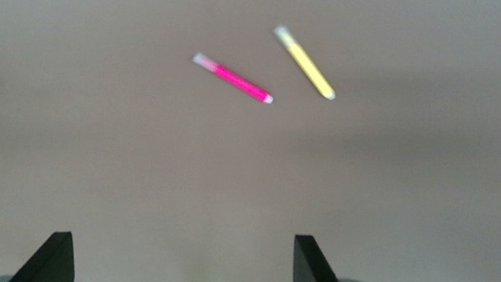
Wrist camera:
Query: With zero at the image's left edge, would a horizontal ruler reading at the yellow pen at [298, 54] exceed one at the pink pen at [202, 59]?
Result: yes
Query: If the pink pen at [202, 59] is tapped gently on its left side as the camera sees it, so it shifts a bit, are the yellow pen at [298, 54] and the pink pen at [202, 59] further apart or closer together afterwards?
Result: closer together
